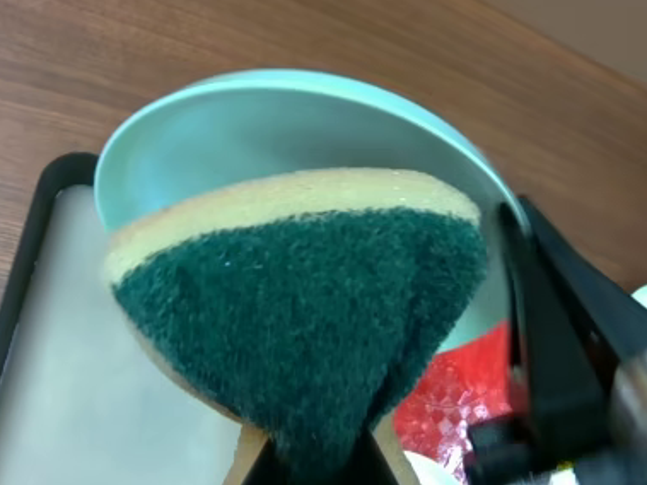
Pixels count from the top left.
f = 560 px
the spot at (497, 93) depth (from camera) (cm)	55
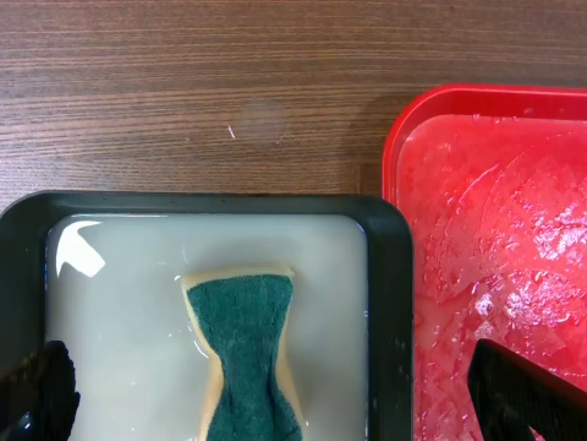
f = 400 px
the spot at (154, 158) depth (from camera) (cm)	21
